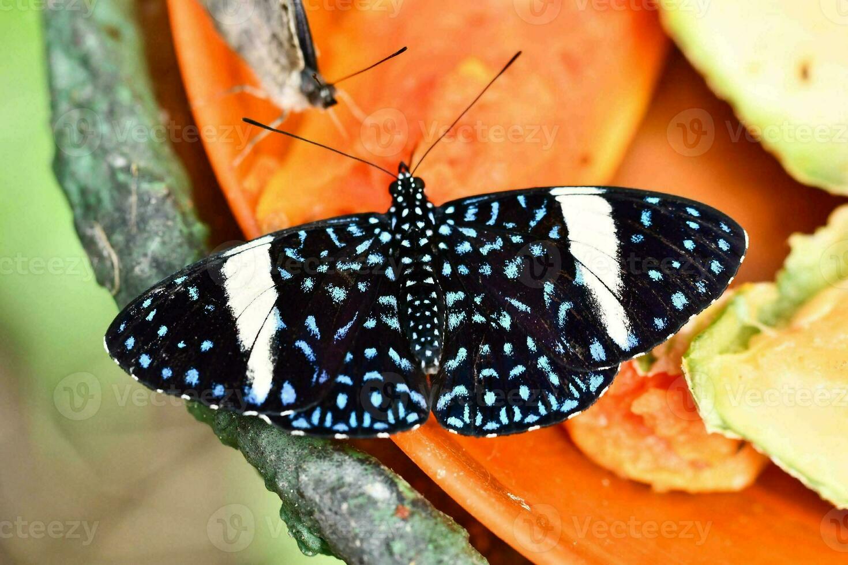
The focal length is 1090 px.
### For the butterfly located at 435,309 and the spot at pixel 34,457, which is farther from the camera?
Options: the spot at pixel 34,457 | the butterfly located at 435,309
the spot at pixel 34,457

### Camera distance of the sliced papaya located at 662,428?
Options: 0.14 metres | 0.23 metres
0.14 metres

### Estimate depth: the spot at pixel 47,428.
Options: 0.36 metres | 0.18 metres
0.18 metres

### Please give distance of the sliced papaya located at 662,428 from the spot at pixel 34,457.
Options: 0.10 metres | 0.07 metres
0.10 metres

